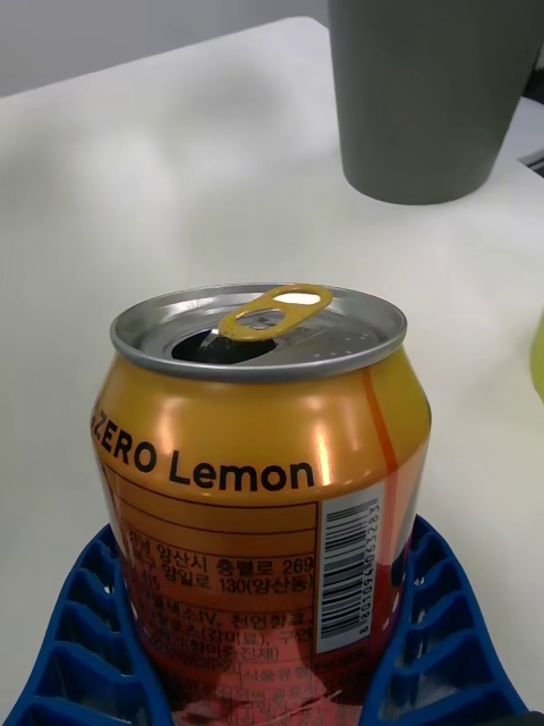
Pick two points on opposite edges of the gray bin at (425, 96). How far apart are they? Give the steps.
True size ≈ 16.0 cm
Opposite edges: (337, 102), (518, 102)
Size in the image = 518 − 337 = 181 px
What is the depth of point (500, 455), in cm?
27.8
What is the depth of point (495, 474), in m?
0.27
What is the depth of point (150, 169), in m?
0.56
